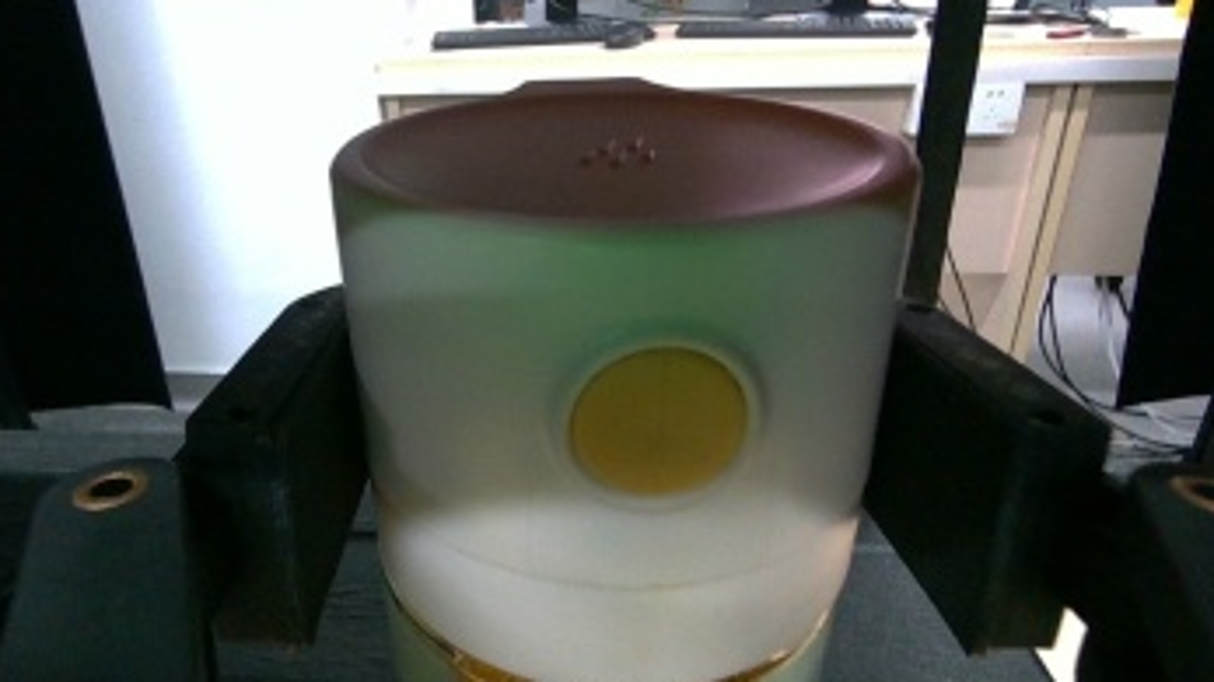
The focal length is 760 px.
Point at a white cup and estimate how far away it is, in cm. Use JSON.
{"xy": [627, 403], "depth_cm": 6.5}
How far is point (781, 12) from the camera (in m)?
1.509
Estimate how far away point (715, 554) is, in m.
0.073
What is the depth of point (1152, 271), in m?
1.056
